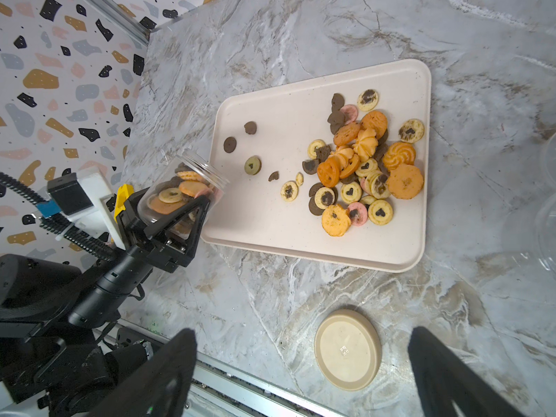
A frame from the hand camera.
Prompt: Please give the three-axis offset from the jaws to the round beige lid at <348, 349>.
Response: 2.1 inches right, 7.2 inches down and 4.7 inches forward

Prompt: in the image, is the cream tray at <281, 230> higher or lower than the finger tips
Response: higher

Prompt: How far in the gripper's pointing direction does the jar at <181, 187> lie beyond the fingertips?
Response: around 8.8 inches

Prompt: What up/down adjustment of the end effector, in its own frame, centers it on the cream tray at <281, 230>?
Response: 4.3 inches down

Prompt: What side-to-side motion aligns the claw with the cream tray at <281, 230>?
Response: 1.5 inches left

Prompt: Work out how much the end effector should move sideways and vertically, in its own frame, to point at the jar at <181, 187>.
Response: 6.5 inches left and 1.1 inches down

